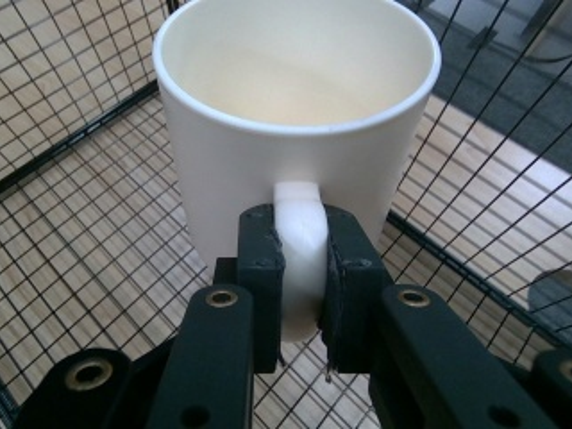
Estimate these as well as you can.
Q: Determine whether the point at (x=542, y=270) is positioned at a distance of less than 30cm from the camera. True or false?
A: true
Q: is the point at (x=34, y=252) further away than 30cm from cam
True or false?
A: false
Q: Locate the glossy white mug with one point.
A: (x=295, y=115)
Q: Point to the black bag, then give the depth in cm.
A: not in frame
